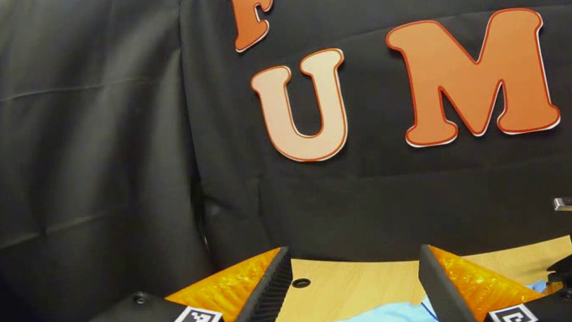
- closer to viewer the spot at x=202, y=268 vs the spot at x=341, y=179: the spot at x=341, y=179
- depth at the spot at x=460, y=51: 44.9 cm
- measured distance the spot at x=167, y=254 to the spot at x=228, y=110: 59.7 cm
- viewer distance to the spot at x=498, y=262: 48.7 cm
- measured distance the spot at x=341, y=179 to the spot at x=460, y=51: 47.7 cm
